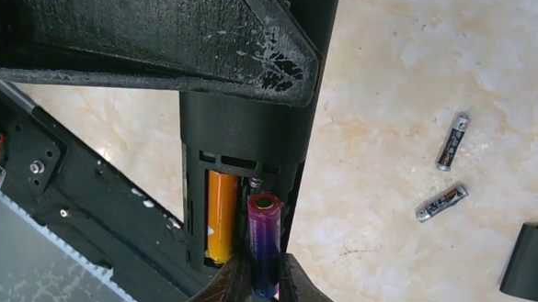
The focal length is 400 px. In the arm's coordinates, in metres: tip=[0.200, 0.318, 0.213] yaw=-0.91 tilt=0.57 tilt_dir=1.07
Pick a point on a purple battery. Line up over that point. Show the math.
Purple battery: at (265, 224)
Going straight down, the gripper lands at: (325, 148)
Offset right in the picture ~ 0.006 m (measured in the arm's xy plane; from this camera angle, the point appears left of the landing spot)
Offset up in the picture ~ 0.022 m (measured in the arm's xy plane; from this camera angle, the point appears below the landing spot)
Picture right, in the arm's axes = (cos(yaw), sin(yaw)) = (cos(-0.91), sin(-0.91)) = (0.614, -0.790)
Picture up, in the arm's axes = (-sin(yaw), cos(yaw)) = (0.790, 0.614)
Move = offset right * picture right + offset up * picture up = 0.006 * (0.614, -0.790) + 0.022 * (0.790, 0.614) = (0.021, 0.009) m
New position = tip + move = (0.200, 0.318) + (0.021, 0.009) = (0.221, 0.327) m
Distance to move = sqrt(0.021**2 + 0.009**2) = 0.023 m
Lined up to begin with (within 0.02 m)? 0.023 >= 0.02, so no
